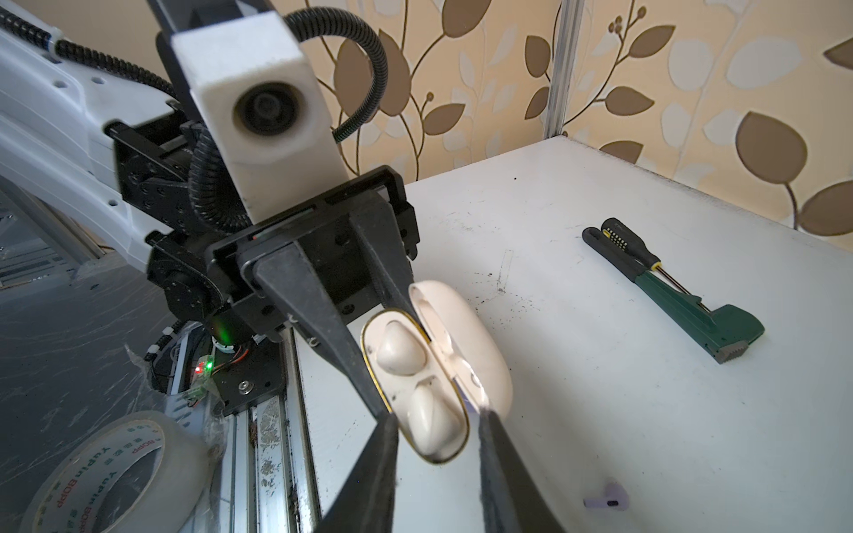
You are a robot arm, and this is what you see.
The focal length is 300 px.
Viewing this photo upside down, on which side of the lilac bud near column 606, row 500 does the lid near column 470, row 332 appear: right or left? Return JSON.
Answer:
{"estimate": "right"}
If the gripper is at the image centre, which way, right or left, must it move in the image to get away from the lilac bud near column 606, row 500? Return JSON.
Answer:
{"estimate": "left"}
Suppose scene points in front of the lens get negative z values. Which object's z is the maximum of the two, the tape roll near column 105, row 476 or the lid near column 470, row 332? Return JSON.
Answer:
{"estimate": "the lid"}
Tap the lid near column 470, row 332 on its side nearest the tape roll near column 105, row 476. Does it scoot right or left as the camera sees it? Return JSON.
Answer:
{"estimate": "right"}
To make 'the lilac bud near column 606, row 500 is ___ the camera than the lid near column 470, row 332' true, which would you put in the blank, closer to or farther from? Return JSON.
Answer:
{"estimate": "farther from"}
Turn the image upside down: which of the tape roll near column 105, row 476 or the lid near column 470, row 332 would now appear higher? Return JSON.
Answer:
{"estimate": "the tape roll"}
